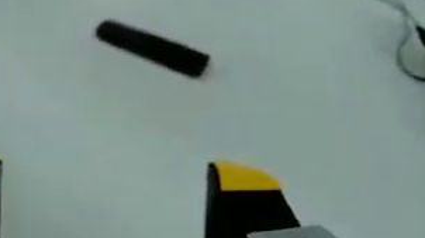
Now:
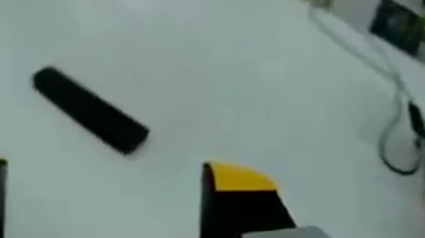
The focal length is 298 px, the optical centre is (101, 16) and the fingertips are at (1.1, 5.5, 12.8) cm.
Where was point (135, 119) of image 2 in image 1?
[191, 51]
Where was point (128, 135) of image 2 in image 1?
[191, 62]
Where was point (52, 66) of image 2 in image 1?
[109, 21]
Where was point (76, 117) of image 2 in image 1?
[144, 55]
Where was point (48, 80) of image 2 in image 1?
[110, 32]
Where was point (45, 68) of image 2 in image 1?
[104, 23]
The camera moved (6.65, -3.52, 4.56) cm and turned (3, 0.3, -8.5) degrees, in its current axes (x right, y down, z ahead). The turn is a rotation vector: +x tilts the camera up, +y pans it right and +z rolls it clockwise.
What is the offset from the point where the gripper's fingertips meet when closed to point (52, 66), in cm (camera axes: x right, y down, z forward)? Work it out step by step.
Match in image 1: (109, 21)
Lens distortion: small
With the camera's turn undone = (109, 21) rotated by (-3, -0.3, 8.5) degrees = (105, 38)
Parallax in x = 105 - 52 = 53 px
Pixels from centre = 105 - 101 = 4 px
Depth = (focal length * move right - pixels from centre * move ahead) / parallax = (298 * 6.65 - 4 * 4.56) / 53 = (1981.7 - 18.24) / 53 = 1963.46 / 53 = 37.0 cm
Right of the camera = (x - centre x) * depth / focal length = (52 - 101) * 37.0 / 298 = -6.1 cm
Down from the camera = (y - centre y) * depth / focal length = (66 - 16) * 37.0 / 298 = 6.2 cm
Offset = (right, down, depth) - fingertips = (-6.1, 6.2, 37.0) - (1.1, 5.5, 12.8) = (-7.2, 0.7, 24.2) cm
Would closing now pinch that exact spot? no
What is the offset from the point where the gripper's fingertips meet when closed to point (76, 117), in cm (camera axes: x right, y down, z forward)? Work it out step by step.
Match in image 1: (144, 55)
Lens distortion: small
With the camera's turn undone = (144, 55) rotated by (-3, -0.3, 8.5) degrees = (135, 77)
Parallax in x = 135 - 76 = 59 px
Pixels from centre = 135 - 101 = 34 px
Depth = (focal length * move right - pixels from centre * move ahead) / parallax = (298 * 6.65 - 34 * 4.56) / 59 = (1981.7 - 155.04) / 59 = 1826.66 / 59 = 31.0 cm
Right of the camera ~ -2.7 cm
Down from the camera ~ 11.0 cm
Offset = (right, down, depth) - fingertips = (-2.7, 11.0, 31.0) - (1.1, 5.5, 12.8) = (-3.8, 5.5, 18.2) cm
Would closing now pinch that exact spot? no
